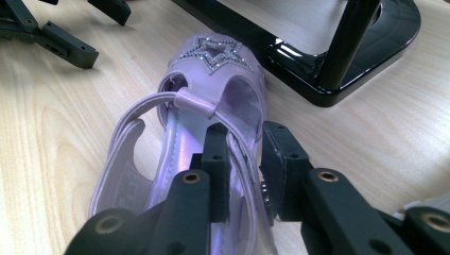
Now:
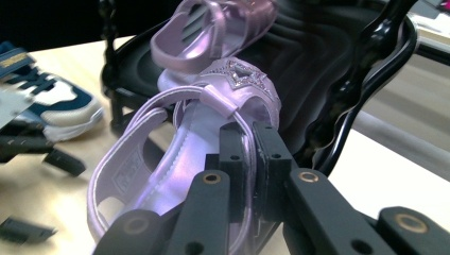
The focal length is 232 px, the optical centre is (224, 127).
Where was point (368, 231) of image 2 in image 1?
on the gripper
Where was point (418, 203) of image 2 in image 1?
out of view
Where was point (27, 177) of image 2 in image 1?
[79, 26]
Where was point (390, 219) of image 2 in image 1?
on the gripper
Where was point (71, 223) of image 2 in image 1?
[116, 59]
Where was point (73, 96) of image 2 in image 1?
out of view
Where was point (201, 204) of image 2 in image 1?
on the gripper
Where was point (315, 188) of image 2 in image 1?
on the gripper
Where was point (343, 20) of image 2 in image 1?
out of view
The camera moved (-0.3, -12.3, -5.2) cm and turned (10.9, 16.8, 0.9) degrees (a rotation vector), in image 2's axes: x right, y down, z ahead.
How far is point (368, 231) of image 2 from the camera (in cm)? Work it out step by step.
Match in image 1: it moves with the camera, so can't triangulate
Estimated depth ≈ 5.0 cm
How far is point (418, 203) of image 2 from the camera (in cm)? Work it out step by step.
Match in image 1: out of view, so can't triangulate
Estimated depth ≈ 34.3 cm
